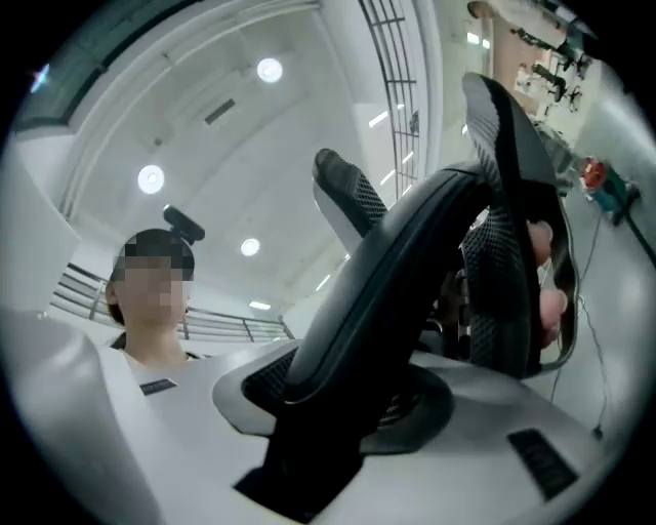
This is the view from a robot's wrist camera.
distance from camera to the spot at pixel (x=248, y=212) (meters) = 4.23
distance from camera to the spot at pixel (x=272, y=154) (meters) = 3.70
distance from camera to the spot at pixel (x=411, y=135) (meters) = 2.87
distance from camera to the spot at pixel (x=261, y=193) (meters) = 4.17
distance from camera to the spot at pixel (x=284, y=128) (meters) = 3.44
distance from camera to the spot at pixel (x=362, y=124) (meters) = 3.66
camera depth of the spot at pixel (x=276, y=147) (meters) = 3.64
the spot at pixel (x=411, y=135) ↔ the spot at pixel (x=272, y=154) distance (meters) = 3.73
